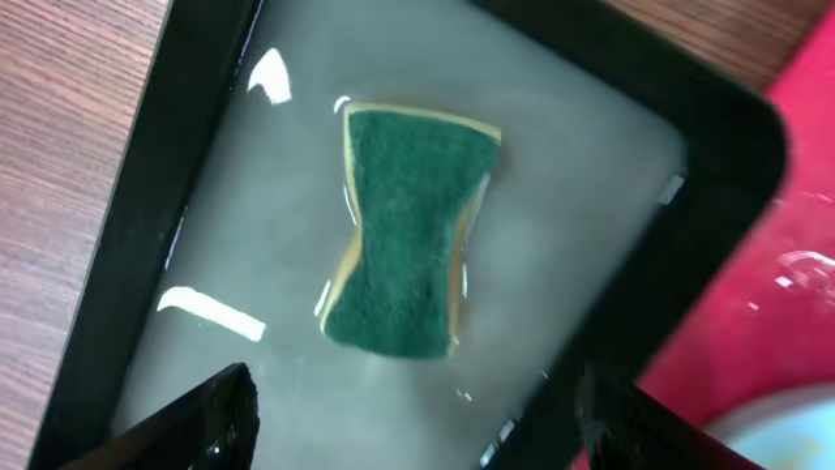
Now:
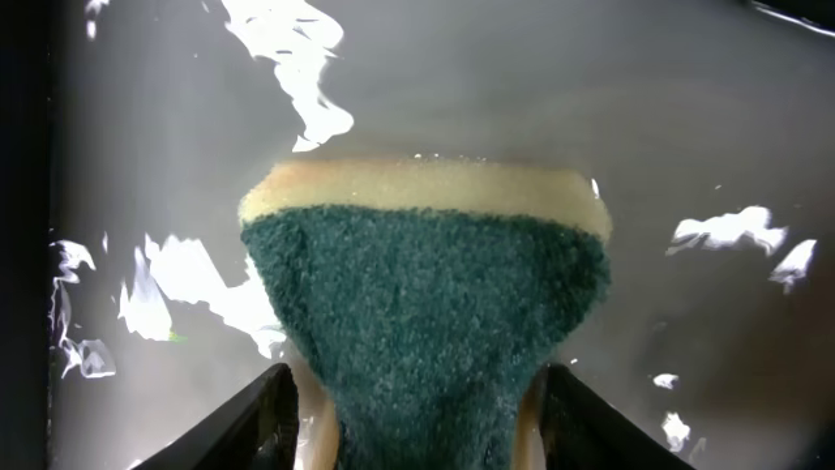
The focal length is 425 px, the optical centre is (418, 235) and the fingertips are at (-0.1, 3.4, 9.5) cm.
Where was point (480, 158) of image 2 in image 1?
[452, 113]
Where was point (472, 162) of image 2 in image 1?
[448, 112]
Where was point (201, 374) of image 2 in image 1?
[280, 219]
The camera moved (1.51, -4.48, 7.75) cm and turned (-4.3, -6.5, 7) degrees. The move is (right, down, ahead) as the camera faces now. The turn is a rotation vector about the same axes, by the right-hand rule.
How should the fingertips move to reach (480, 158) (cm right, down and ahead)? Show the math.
Match in image 1: (452, 113)
Lens distortion: small
Corrected for the turn = (452, 113) rotated by (4.3, 6.5, -7) degrees = (485, 69)
Shift in y = 69 - 158 = -89 px
Pixels from centre = 69 - 235 = -166 px
Depth = (focal length * move down - pixels from centre * move ahead) / shift = (425 * (-4.48) - (-166) * 7.75) / (-89) = (-1904 - (-1286.5)) / (-89) = -617.5 / (-89) = 6.9 cm
Right of the camera = (x - centre x) * depth / focal length = (480 - 418) * 6.9 / 425 = 1.0 cm
Down from the camera = (y - centre y) * depth / focal length = (158 - 235) * 6.9 / 425 = -1.3 cm
From the fingertips = (right, down, depth) - fingertips = (1.0, -1.3, 6.9) - (-0.1, 3.4, 9.5) = (1.1, -4.7, -2.6) cm
Would closing now pinch that exact spot? no
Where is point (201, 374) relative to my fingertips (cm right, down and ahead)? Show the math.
Match in image 1: (280, 219)
Lens distortion: small
Corrected for the turn = (280, 219) rotated by (4.3, 6.5, -7) degrees = (328, 202)
Shift in y = 202 - 374 = -172 px
Pixels from centre = 202 - 235 = -33 px
Depth = (focal length * move down - pixels from centre * move ahead) / shift = (425 * (-4.48) - (-33) * 7.75) / (-172) = (-1904 - (-255.75)) / (-172) = -1648.25 / (-172) = 9.6 cm
Right of the camera = (x - centre x) * depth / focal length = (201 - 418) * 9.6 / 425 = -4.9 cm
Down from the camera = (y - centre y) * depth / focal length = (374 - 235) * 9.6 / 425 = 3.1 cm
From the fingertips = (right, down, depth) - fingertips = (-4.9, 3.1, 9.6) - (-0.1, 3.4, 9.5) = (-4.8, -0.3, 0.1) cm
Would closing now pinch that exact spot? maybe
